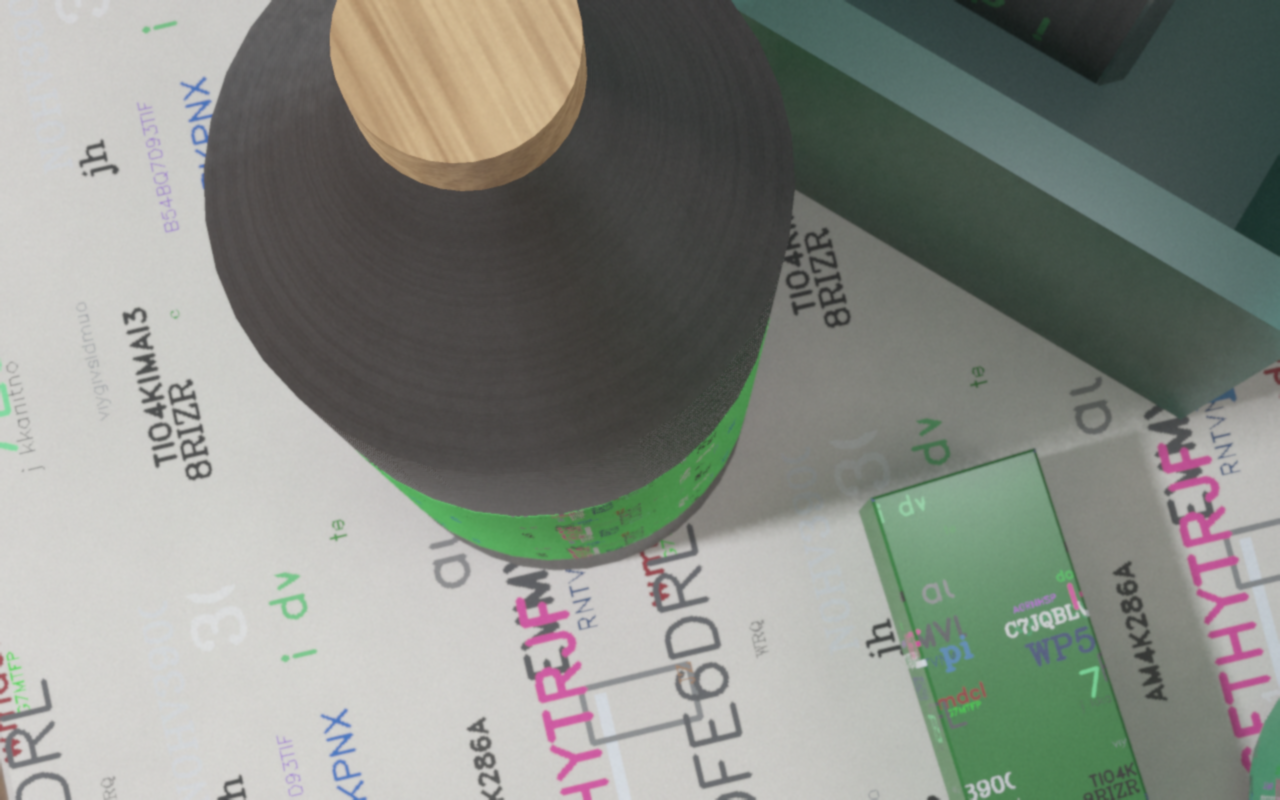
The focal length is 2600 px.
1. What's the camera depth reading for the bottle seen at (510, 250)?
33.8cm
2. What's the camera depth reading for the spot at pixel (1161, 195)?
49.8cm
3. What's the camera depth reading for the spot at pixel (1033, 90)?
62.1cm
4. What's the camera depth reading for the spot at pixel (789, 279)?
61.9cm
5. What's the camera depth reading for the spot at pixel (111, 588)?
61.1cm
